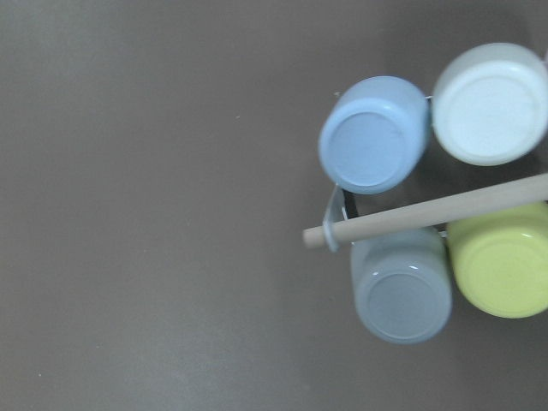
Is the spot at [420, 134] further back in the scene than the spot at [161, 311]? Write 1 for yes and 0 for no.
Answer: 0
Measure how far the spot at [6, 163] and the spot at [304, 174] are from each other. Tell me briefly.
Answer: Approximately 35.8 cm.
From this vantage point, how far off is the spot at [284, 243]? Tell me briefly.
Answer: Looks like 42.0 cm.
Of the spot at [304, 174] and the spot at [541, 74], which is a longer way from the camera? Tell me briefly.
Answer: The spot at [304, 174], I'd say.
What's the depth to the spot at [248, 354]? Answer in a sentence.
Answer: Its depth is about 45.5 cm.
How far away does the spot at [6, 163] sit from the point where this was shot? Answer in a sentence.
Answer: The camera is 47.4 cm from the spot at [6, 163].
